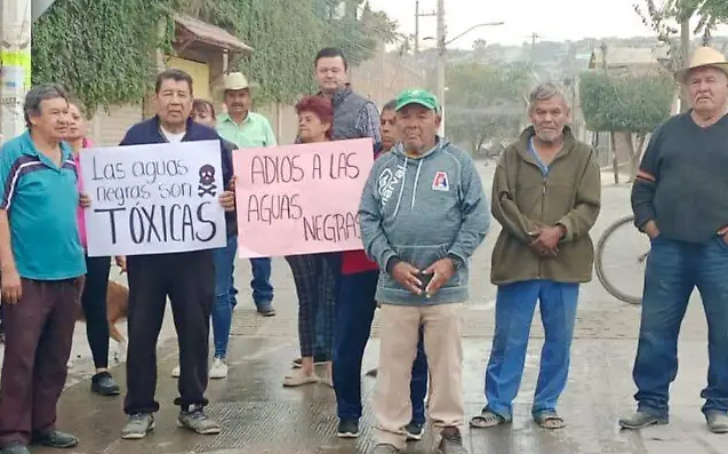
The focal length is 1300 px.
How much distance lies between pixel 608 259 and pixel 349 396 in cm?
644

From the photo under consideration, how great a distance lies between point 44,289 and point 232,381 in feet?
8.12

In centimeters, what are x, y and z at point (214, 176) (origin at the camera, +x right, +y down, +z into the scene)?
(-83, -28, 720)

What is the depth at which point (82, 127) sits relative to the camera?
7.27m

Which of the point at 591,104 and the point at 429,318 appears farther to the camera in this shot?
the point at 591,104

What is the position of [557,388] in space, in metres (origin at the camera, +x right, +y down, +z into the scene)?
(1.10, 0.92, 7.40)

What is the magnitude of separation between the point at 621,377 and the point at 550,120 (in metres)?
2.59

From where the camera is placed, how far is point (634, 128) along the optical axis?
53.7m

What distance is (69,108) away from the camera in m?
6.60

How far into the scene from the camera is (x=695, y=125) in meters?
7.18

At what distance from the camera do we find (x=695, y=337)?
34.7 ft

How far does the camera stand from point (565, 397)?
27.1 ft

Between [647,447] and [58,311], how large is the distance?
3195mm

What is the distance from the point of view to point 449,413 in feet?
21.4

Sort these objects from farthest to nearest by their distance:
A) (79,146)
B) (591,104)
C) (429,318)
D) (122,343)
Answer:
(591,104)
(122,343)
(79,146)
(429,318)

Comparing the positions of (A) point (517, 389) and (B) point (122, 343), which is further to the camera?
(B) point (122, 343)

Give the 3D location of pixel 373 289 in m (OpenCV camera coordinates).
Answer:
(0.05, 0.34, 6.96)

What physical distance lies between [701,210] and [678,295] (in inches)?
21.2

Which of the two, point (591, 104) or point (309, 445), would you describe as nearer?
point (309, 445)

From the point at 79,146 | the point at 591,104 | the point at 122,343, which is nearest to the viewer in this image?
the point at 79,146

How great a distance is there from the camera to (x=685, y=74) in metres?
7.17

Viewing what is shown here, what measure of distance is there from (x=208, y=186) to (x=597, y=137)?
65.4 metres

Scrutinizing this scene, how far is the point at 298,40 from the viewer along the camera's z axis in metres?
31.6
